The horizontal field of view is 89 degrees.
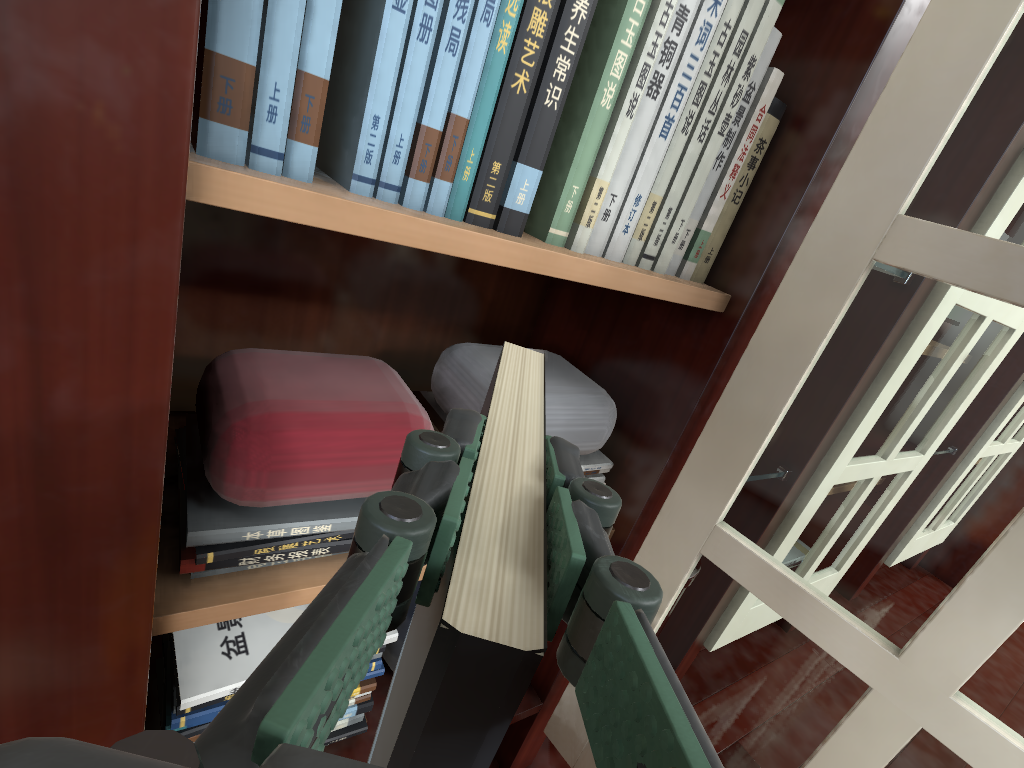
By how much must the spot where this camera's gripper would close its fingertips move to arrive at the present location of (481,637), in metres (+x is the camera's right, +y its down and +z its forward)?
(-0.003, 0.018, -0.068)

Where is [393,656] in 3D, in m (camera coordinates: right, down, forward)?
(-0.157, 0.361, 0.685)

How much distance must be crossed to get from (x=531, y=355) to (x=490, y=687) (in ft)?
0.57

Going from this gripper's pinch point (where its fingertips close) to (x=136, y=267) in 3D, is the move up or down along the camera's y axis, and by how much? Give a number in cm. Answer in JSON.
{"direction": "up", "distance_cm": 8.8}

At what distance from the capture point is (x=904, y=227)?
44.4 cm

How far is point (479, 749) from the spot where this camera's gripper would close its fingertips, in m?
0.07

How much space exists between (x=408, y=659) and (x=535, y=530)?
0.303 feet

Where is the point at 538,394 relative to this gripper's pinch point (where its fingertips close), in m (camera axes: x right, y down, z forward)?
(0.014, -0.027, 0.049)

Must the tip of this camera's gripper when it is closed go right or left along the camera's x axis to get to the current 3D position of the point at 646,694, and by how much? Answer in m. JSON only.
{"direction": "right", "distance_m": 0.024}

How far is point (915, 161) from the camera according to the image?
1.432ft

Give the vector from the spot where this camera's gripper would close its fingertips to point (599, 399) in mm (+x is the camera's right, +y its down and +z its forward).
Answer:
(105, -13, 436)

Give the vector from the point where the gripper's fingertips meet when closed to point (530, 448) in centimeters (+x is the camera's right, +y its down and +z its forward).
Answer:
(0.9, -0.9, 0.5)

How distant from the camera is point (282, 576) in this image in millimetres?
450

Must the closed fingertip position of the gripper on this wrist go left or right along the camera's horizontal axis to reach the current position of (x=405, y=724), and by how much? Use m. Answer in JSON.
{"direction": "left", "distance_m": 0.021}

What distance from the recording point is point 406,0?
1.003ft

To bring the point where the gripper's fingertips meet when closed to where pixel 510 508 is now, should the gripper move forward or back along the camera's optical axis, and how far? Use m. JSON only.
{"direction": "back", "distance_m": 0.028}

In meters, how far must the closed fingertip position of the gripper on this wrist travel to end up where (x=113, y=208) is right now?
0.23

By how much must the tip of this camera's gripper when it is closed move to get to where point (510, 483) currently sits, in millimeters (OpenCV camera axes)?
(2, -2, -17)

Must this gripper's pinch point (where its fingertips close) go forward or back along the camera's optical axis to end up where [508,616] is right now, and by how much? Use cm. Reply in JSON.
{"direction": "back", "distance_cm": 6.1}

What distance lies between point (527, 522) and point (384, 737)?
0.11 m
